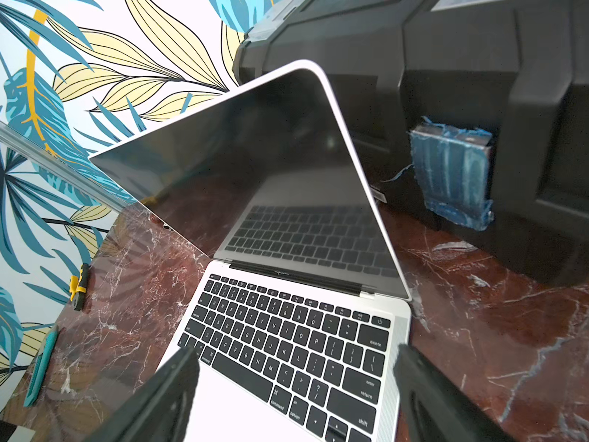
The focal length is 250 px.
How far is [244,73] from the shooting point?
31.5 centimetres

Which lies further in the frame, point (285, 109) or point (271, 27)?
point (271, 27)

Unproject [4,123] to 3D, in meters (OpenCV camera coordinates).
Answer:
(-0.749, -0.235, 0.639)

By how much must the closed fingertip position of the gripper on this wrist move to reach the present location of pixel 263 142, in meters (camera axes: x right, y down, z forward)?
(-0.019, -0.091, 0.044)

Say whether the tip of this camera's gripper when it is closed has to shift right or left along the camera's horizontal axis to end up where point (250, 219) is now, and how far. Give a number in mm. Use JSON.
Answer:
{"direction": "left", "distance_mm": 43}

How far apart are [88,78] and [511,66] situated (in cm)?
71.8

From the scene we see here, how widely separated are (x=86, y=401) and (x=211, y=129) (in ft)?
1.609

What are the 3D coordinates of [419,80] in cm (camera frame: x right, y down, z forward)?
(6.8, -7.2, 13.5)

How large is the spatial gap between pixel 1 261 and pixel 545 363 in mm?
992

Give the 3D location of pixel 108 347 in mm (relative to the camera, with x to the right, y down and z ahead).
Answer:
(-330, 209, 442)

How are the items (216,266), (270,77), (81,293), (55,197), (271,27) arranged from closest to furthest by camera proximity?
(270,77) → (271,27) → (216,266) → (81,293) → (55,197)

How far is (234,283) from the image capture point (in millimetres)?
351

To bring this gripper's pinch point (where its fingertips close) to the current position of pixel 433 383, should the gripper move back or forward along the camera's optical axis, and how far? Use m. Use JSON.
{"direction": "back", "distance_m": 0.022}

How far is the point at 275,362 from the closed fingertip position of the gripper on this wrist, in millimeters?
191

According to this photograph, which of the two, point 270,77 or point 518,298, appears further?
point 518,298

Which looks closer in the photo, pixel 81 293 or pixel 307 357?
pixel 307 357

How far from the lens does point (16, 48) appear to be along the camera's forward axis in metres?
0.494

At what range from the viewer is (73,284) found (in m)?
0.656

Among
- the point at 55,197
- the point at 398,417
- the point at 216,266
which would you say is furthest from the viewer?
the point at 55,197

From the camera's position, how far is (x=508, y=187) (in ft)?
0.415

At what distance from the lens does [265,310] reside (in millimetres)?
303

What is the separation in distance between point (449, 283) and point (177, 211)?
0.293m

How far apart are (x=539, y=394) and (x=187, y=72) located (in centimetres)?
63.9

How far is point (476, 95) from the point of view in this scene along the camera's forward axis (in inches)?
4.59

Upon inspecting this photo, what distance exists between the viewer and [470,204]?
6.04 inches

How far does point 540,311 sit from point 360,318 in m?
0.134

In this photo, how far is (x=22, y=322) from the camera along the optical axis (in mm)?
618
